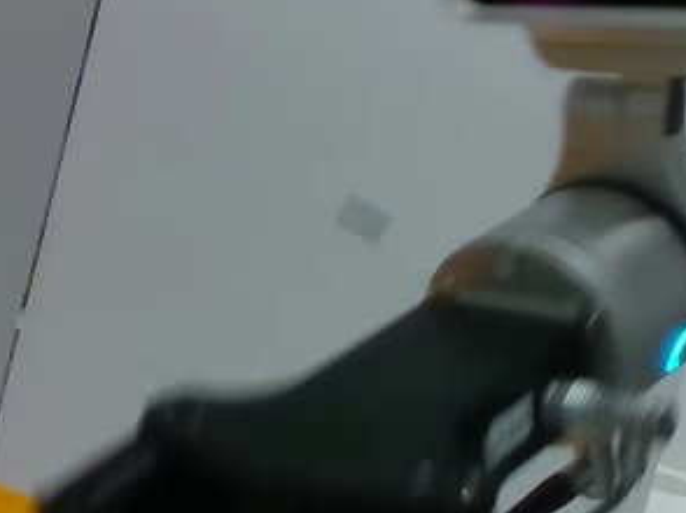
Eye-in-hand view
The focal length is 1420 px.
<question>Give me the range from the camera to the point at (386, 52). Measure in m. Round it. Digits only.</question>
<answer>0.86</answer>
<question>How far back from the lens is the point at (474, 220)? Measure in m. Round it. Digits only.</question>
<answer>0.85</answer>
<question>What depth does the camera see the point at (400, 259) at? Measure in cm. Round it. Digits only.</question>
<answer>85</answer>
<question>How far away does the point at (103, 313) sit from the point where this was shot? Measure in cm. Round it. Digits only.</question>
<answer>88</answer>
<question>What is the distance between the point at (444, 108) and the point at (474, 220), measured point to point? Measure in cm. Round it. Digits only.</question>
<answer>7</answer>
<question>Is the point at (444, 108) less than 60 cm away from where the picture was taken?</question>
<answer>No</answer>
